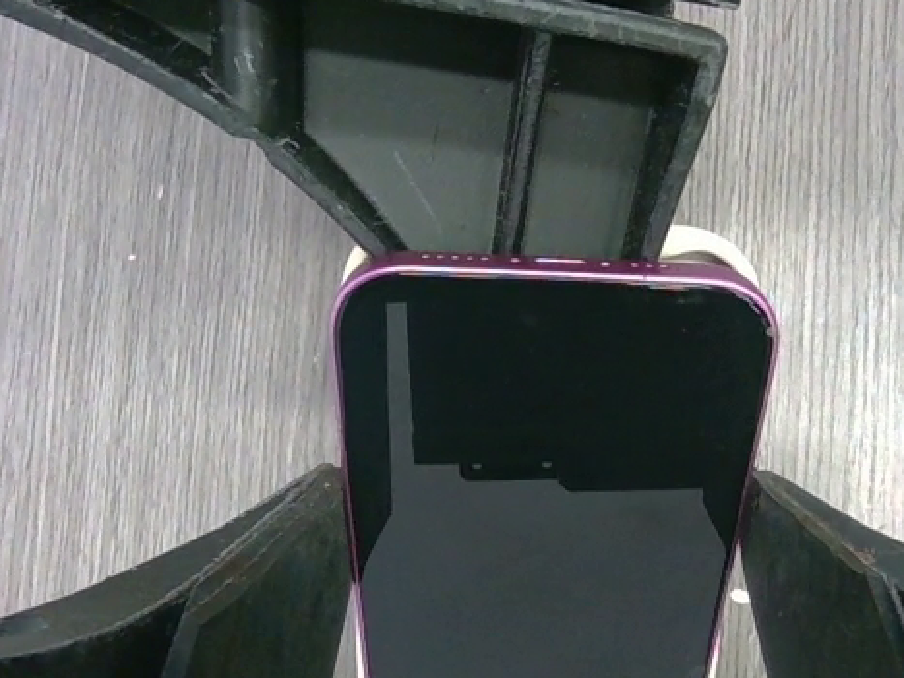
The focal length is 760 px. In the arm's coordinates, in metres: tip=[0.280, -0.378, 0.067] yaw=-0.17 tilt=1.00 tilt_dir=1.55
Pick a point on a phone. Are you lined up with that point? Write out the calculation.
Phone: pixel (544, 564)
Where the gripper would land if lowered straight down: (549, 486)
Offset right in the picture: about 0.002 m
Offset up in the picture: about -0.014 m
Picture right, in the arm's axes = (cos(yaw), sin(yaw)) = (cos(-0.17), sin(-0.17)) = (0.986, -0.169)
Picture up, in the arm's axes = (-sin(yaw), cos(yaw)) = (0.169, 0.986)
Move = offset right * picture right + offset up * picture up = 0.002 * (0.986, -0.169) + (-0.014) * (0.169, 0.986) = (0.000, -0.014) m
Goal = tip + move = (0.280, -0.378) + (0.000, -0.014) = (0.280, -0.392) m
Length of the move = sqrt(0.000^2 + (-0.014)^2) = 0.014 m
Lined up (within 0.02 m)? 0.014 < 0.02, so yes
